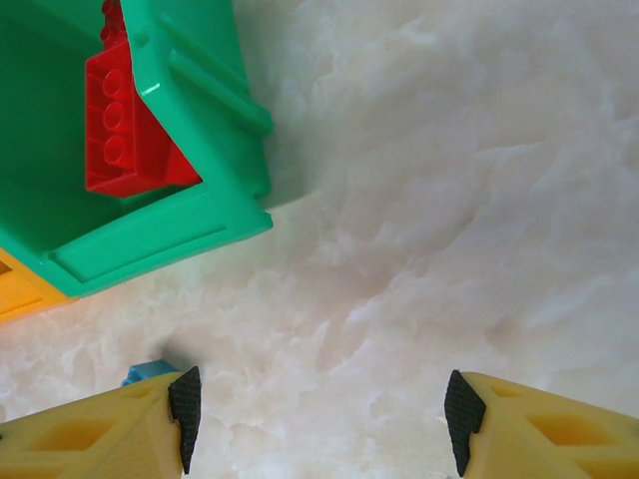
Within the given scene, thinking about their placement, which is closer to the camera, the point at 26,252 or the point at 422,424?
the point at 422,424

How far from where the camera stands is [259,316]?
18.6 centimetres

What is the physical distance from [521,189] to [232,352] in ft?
0.478

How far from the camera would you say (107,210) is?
0.219 metres

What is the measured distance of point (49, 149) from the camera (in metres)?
0.198

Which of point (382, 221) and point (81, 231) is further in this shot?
point (81, 231)

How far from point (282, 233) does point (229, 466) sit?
114 millimetres

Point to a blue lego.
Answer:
(148, 372)

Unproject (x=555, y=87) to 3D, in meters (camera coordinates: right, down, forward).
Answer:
(0.086, -0.057, 0.141)

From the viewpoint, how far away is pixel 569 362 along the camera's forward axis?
13.1cm

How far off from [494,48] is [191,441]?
0.550ft

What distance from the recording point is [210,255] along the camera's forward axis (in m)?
0.202

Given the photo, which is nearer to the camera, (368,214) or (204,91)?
(204,91)

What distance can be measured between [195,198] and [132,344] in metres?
0.117

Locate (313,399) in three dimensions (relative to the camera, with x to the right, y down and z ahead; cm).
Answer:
(-0.3, 6.8, 17.0)

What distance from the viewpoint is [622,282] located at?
127 millimetres

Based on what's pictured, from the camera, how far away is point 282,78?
0.635ft

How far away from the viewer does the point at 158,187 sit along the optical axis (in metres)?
0.179
